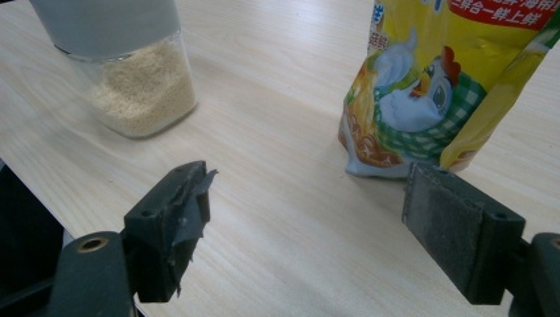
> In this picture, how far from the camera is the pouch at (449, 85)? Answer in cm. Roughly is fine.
Roughly 12cm from the viewpoint.
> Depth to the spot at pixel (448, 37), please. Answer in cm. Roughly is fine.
11cm, roughly.
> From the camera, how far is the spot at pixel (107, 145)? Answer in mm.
Looks like 225mm.
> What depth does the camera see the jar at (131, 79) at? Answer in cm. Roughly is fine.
19cm.
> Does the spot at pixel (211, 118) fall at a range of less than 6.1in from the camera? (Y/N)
N
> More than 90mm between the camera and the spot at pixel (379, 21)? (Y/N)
Y
